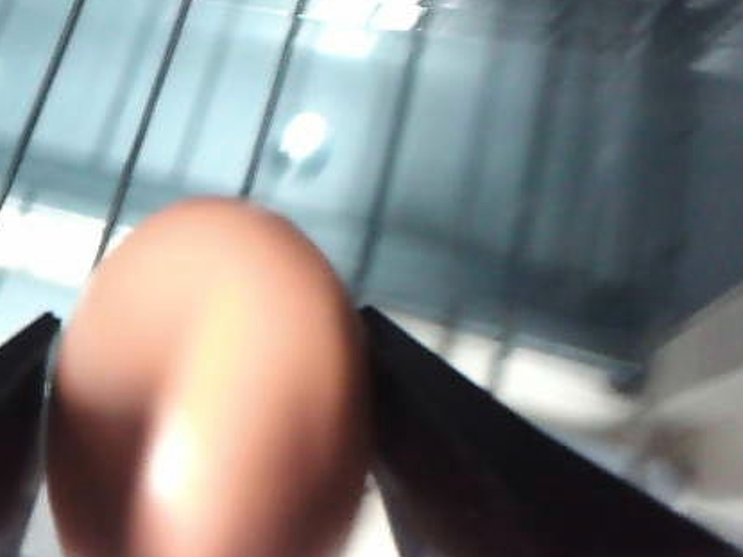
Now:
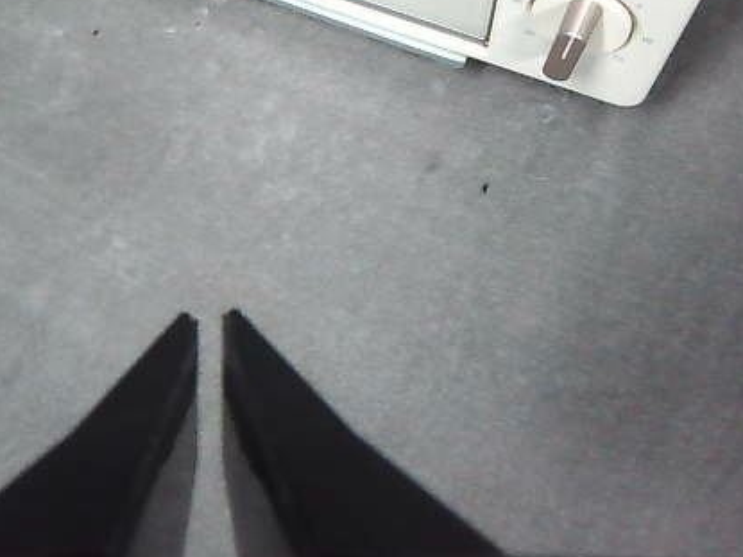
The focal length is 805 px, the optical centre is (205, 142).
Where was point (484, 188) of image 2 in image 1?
out of view
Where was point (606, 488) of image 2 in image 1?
out of view
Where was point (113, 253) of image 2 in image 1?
out of view
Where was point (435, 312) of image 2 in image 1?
out of view
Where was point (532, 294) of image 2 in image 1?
out of view
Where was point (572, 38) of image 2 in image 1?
out of view
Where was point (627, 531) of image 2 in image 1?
out of view
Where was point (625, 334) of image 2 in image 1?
out of view
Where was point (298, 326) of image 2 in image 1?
out of view
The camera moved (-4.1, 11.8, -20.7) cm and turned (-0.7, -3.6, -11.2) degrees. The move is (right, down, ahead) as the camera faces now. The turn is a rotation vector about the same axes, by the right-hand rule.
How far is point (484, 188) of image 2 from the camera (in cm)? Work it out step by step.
In image 1: out of view, so can't triangulate
Depth by eye ≈ 36.1 cm
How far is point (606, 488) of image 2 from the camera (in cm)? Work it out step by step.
In image 1: out of view, so can't triangulate
Depth by eye ≈ 30.1 cm
